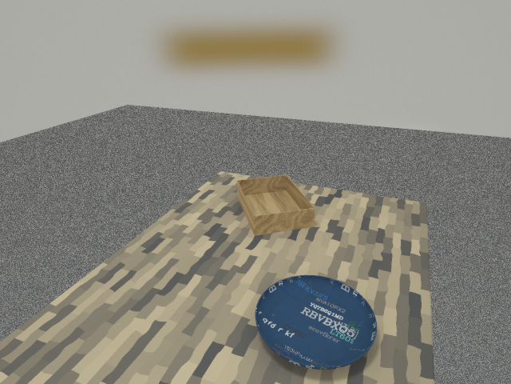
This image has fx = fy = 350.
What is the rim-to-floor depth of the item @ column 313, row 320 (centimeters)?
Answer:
Around 1.7 centimetres.
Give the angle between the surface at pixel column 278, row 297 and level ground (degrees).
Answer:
Around 27°.
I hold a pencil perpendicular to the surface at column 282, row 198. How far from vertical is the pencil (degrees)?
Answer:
Around 0°.
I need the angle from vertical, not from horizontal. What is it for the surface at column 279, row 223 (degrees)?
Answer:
Around 0°.
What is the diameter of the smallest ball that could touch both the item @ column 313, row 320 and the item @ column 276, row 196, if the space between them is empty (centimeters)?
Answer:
Around 15.5 centimetres.
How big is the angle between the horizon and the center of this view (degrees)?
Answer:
Around 26°.
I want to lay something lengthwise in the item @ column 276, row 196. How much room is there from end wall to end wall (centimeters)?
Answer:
Around 17.0 centimetres.
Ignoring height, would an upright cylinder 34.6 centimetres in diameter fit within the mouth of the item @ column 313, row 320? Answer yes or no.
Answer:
No.
